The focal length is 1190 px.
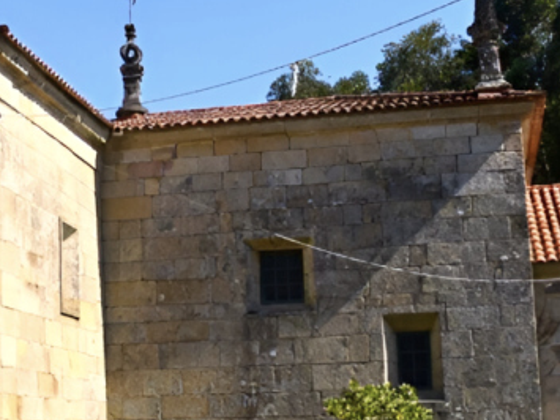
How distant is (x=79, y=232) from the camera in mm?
14576

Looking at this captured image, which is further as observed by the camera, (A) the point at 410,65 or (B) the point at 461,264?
(A) the point at 410,65

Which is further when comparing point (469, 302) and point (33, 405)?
point (469, 302)

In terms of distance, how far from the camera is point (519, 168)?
15.0 m

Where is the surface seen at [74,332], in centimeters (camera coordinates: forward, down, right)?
(1410, 146, -244)

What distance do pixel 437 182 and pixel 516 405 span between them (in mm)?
2811

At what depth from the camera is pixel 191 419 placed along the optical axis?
14.9 metres

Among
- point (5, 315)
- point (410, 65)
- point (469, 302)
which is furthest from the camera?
point (410, 65)

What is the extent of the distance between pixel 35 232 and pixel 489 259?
217 inches

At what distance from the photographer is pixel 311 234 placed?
15.2m

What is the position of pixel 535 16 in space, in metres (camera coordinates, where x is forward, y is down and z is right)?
(37.54, -5.86, 7.64)

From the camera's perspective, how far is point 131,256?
15412mm

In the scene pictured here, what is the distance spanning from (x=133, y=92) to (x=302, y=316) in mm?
4165

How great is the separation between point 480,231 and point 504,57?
23386 millimetres

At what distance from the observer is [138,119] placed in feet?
52.8

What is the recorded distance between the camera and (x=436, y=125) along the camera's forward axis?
50.0 ft

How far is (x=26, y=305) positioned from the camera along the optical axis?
41.1ft

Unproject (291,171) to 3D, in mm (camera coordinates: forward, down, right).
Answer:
(15402, -493, 127)

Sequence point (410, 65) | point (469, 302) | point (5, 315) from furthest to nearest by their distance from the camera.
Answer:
point (410, 65)
point (469, 302)
point (5, 315)

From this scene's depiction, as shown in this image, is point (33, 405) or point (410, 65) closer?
point (33, 405)

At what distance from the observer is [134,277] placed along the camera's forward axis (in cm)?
1535

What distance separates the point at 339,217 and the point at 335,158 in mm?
755

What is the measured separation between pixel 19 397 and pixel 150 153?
15.1 ft
